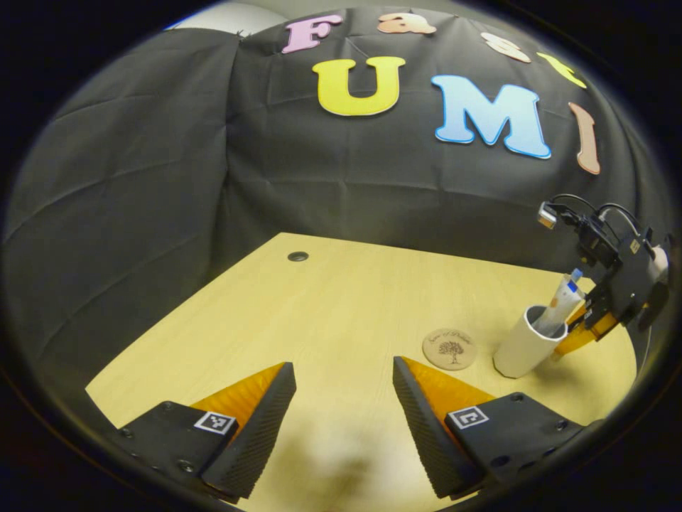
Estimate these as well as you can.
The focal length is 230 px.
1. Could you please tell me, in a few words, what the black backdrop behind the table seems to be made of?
Black fabric or cloth
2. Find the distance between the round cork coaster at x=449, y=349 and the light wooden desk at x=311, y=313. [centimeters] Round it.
27 centimetres
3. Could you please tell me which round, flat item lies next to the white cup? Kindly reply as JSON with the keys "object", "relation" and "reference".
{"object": "round brown coaster with a tree design", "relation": "next to", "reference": "white cup"}
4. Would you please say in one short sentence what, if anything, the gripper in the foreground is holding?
The gripper in the foreground is open and holding nothing.
